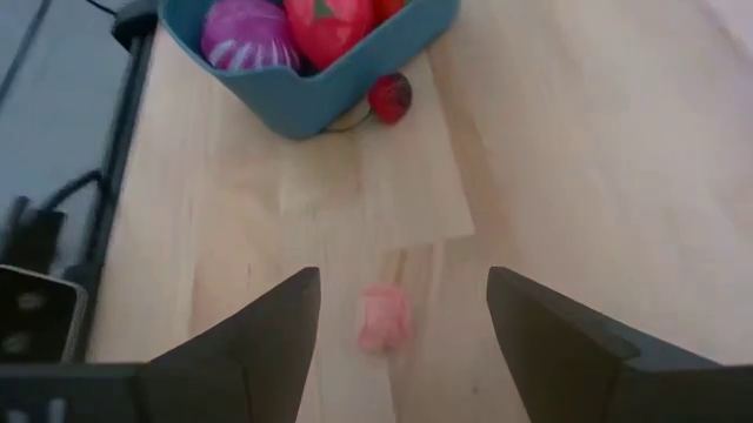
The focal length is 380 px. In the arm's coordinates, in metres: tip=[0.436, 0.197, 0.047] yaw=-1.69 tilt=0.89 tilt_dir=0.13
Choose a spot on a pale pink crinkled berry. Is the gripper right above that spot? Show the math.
Pale pink crinkled berry: pixel (385, 317)
Spot straight below the gripper: (438, 320)
Error right in the image ≈ -0.018 m
Error up in the image ≈ -0.001 m
Image right, in the arm's axes = (cos(yaw), sin(yaw)) = (cos(-1.69), sin(-1.69)) = (-0.119, -0.993)
Image up, in the arm's axes = (-sin(yaw), cos(yaw)) = (0.993, -0.119)
Move = error right · image right + error up · image up = -0.018 · (-0.119, -0.993) + (-0.001) · (0.993, -0.119) = (0.001, 0.018) m
Goal = tip + move = (0.436, 0.197) + (0.001, 0.018) = (0.437, 0.215) m
Distance to move = √(0.001² + 0.018²) = 0.018 m
Lined up (within 0.02 m)? 0.018 < 0.02, so yes
